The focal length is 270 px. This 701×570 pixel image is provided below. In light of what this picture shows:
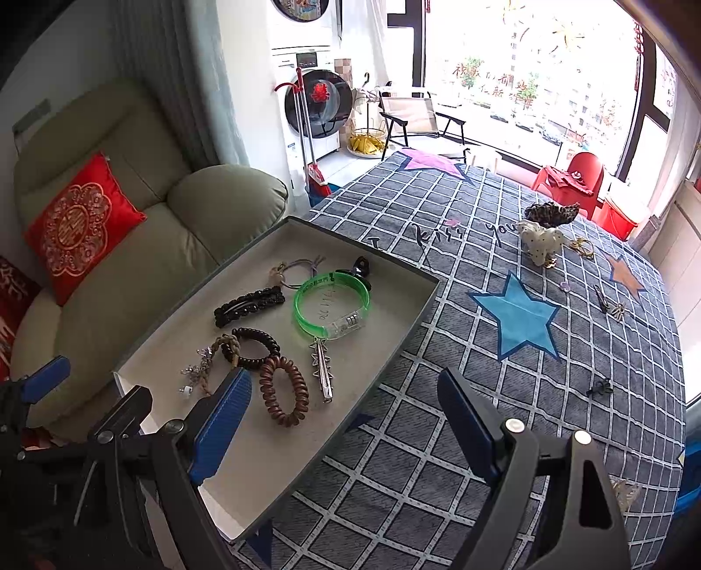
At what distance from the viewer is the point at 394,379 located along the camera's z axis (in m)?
0.23

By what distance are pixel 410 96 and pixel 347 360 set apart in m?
1.87

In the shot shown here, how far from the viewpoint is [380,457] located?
0.19 meters

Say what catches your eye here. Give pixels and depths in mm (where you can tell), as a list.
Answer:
- red chair (590, 168)
- black coil tie (256, 347)
- grey tray (394, 316): 265 mm
- brown coil tie (284, 390)
- white scrunchie (541, 244): 288 mm
- green bangle (332, 306)

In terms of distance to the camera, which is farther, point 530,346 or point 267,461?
point 530,346

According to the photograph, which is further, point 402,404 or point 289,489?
point 402,404

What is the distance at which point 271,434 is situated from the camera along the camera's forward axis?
19.8cm

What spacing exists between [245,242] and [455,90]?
2.03 metres

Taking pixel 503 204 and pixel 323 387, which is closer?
pixel 323 387

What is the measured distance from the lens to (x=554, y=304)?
266 mm

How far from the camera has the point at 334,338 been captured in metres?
0.25

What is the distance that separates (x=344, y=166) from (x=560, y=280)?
67.90 inches

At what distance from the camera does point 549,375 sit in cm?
21.1

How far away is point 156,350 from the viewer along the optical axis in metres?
0.24

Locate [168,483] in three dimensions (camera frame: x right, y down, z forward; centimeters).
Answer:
(-4.4, 4.7, 4.6)

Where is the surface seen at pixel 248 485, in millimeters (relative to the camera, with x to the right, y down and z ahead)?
(-76, 149, 170)

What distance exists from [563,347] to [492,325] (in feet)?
0.33

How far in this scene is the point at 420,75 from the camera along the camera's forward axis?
1467 millimetres
